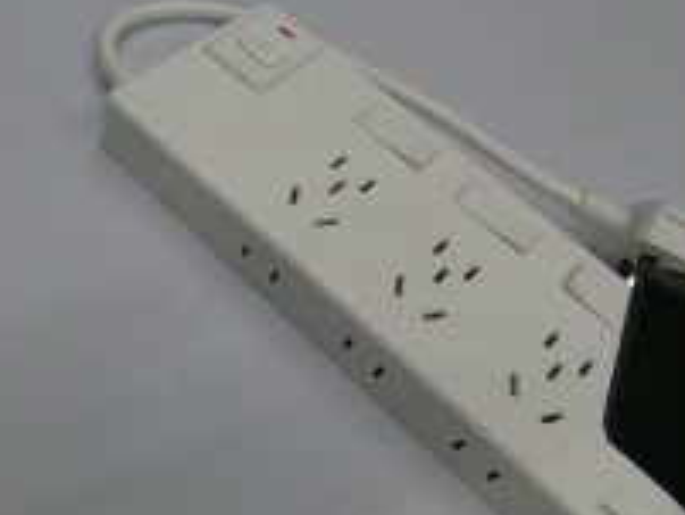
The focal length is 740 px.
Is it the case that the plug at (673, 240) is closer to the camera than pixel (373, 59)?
Yes.
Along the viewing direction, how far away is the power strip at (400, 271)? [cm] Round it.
Looks like 24 cm.
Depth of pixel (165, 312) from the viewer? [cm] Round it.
Close to 23 cm.
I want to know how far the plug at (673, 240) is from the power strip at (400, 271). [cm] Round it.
Around 10 cm, point to point.
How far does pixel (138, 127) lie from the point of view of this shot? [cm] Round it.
It's roughly 24 cm from the lens.
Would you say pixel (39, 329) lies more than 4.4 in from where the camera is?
Yes.
